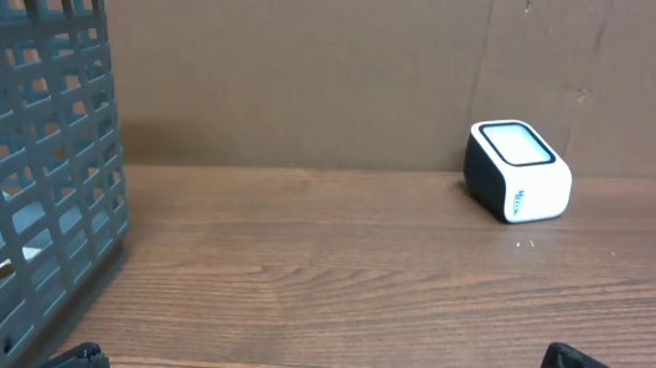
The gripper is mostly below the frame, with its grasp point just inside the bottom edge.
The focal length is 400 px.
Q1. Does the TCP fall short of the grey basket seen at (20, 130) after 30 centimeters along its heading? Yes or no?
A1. no

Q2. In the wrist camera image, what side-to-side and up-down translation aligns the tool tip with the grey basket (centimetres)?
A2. Adjust 17.5 centimeters to the left and 1.8 centimeters up.

